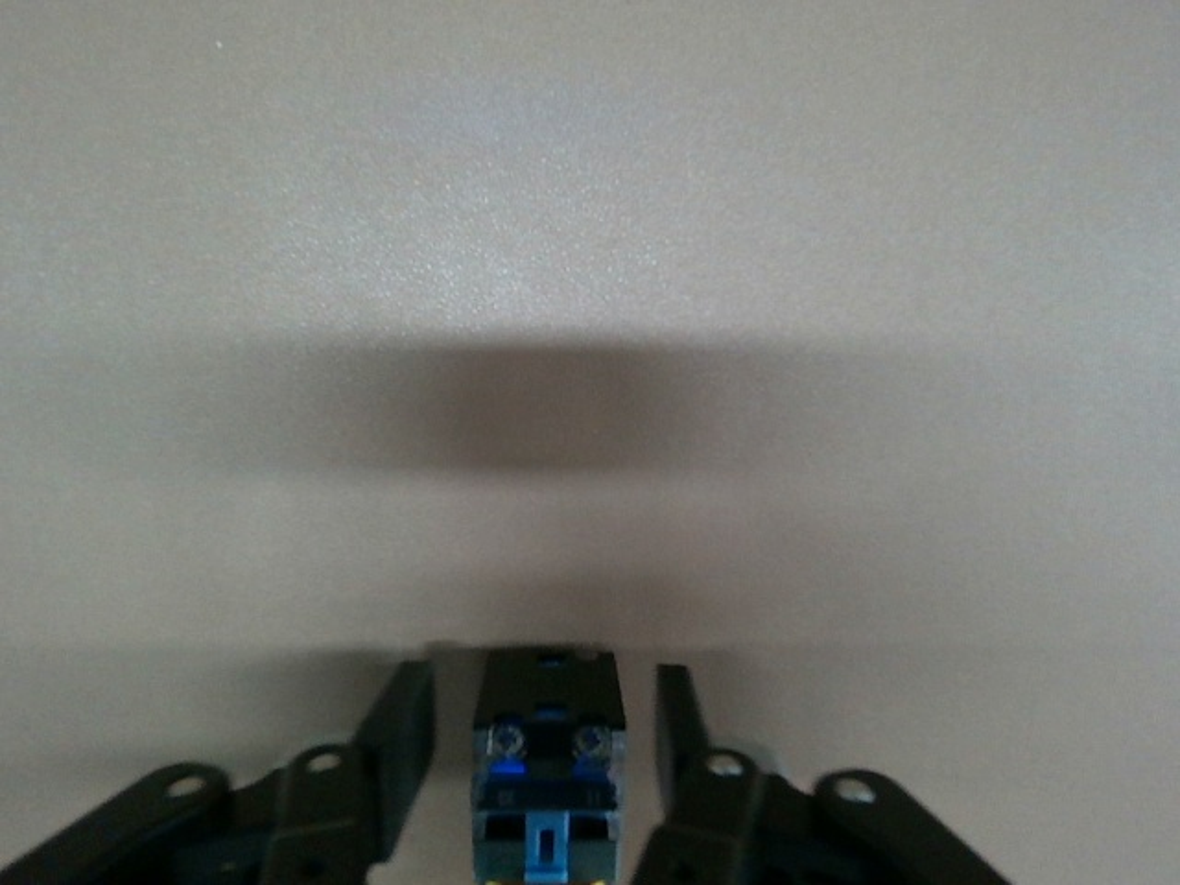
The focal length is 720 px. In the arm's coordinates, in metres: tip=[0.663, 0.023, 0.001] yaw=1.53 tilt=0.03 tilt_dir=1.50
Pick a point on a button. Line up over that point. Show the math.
Button: at (546, 847)
Going straight down, the gripper lands at: (547, 705)
Error right in the picture ≈ 0.001 m
Error up in the picture ≈ -0.015 m
Picture right, in the arm's axes = (cos(yaw), sin(yaw)) = (cos(1.53), sin(1.53)) = (0.041, 0.999)
Picture up, in the arm's axes = (-sin(yaw), cos(yaw)) = (-0.999, 0.041)
Move = error right × picture right + error up × picture up = 0.001 × (0.041, 0.999) + (-0.015) × (-0.999, 0.041) = (0.015, 0.000) m
Target = tip + move = (0.663, 0.023) + (0.015, 0.000) = (0.678, 0.023) m
Length of the move = √(0.015² + 0.000²) = 0.015 m
Lined up before moving (within 0.02 m)? 0.015 < 0.02, so yes
